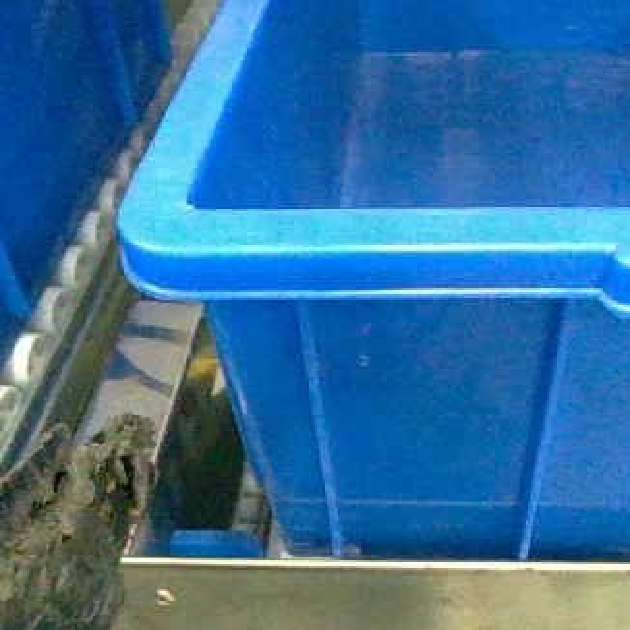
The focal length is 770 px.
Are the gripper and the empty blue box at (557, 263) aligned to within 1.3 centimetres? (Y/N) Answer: N
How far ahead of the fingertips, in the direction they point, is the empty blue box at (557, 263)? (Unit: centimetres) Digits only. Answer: 7.5
